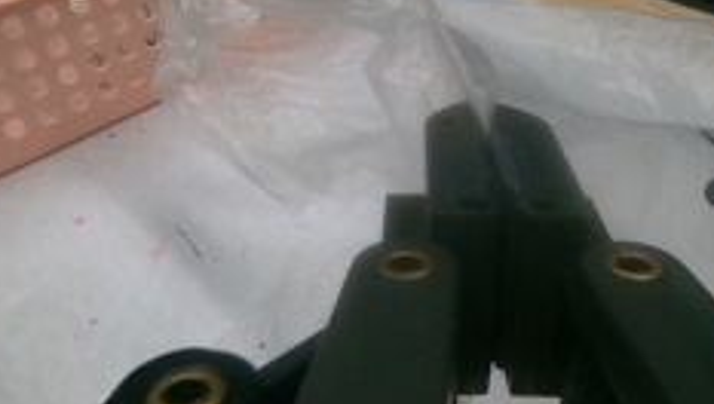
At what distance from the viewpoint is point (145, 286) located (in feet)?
0.89

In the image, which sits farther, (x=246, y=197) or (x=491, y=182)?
(x=246, y=197)

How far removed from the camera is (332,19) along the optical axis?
0.627 ft

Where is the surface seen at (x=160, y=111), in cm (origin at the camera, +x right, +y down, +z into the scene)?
(-10.2, -4.8, 36.0)

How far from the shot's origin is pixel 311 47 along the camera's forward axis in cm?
19.7

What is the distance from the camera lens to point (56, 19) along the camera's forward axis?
0.30 m

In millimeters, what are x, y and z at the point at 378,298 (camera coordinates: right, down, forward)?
(2, 9, 68)

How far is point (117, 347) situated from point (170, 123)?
13.6 centimetres

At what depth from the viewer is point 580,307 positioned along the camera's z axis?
0.07 meters

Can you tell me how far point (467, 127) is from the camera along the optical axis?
10.3cm

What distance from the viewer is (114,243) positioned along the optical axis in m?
0.29

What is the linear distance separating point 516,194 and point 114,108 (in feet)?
1.00

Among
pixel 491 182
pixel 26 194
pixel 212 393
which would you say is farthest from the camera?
pixel 26 194

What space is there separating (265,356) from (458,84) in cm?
14.4

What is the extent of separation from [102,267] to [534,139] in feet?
0.74

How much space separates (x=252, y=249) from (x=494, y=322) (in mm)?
205

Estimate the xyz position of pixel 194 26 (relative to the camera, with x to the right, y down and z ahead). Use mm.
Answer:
(-50, -55, 210)

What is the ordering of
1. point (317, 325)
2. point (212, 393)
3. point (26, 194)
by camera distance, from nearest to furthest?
point (212, 393) < point (317, 325) < point (26, 194)

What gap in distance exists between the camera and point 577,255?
0.253ft

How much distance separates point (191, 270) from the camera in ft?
0.90

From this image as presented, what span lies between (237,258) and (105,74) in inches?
4.93

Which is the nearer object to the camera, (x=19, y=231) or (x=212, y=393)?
(x=212, y=393)

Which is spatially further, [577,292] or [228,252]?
[228,252]
